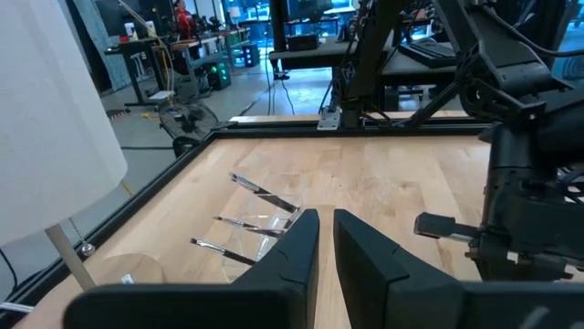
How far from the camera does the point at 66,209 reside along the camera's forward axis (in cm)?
21.5

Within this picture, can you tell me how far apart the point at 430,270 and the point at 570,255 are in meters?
0.262

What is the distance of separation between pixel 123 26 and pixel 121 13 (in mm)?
184

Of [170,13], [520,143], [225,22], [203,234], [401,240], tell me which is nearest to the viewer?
[520,143]

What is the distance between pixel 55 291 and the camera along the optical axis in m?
0.336

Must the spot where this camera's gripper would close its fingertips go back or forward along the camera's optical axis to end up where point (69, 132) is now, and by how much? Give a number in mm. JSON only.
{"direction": "forward", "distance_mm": 100}

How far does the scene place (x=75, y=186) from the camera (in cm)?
21.8

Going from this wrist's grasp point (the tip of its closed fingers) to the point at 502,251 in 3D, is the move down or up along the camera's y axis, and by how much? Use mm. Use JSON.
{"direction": "down", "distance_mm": 56}

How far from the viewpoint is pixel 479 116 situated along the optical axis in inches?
12.42

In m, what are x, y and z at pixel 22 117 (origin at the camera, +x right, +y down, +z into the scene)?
(-0.172, -0.032, 0.185)

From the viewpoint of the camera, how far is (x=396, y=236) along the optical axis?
0.409 metres

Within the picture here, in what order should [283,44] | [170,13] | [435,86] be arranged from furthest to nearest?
[170,13] > [283,44] > [435,86]

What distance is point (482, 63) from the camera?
309 mm

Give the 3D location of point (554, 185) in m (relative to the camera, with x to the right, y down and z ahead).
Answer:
(0.231, 0.016, 0.260)

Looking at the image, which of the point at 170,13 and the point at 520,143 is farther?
the point at 170,13

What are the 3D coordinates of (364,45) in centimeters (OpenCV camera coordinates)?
(13.4, -23.3, 56.1)

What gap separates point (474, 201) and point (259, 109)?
3123mm

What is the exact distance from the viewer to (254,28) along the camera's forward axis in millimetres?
5100

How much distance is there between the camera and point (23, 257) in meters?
1.734

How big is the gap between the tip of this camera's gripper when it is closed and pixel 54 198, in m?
0.205

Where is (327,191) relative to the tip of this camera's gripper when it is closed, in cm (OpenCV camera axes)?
(4.8, 2.3, 41.6)

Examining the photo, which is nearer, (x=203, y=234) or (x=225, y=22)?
(x=203, y=234)

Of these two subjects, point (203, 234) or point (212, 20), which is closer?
point (203, 234)

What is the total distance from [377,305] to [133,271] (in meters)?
0.371

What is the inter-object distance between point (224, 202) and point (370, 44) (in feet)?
1.310

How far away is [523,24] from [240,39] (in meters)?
5.150

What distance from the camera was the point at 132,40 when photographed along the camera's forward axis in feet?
12.890
